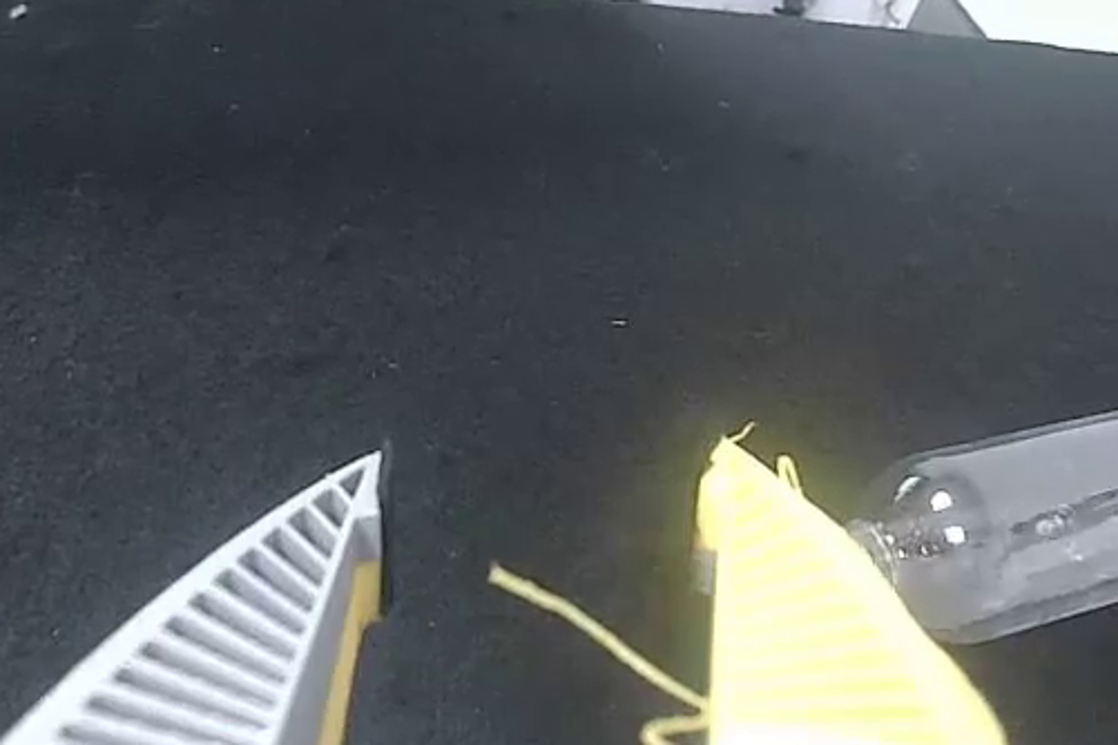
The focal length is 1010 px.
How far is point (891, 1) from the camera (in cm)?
151.8
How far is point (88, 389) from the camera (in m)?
0.258
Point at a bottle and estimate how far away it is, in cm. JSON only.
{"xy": [1016, 531], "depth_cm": 22.8}
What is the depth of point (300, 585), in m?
0.106
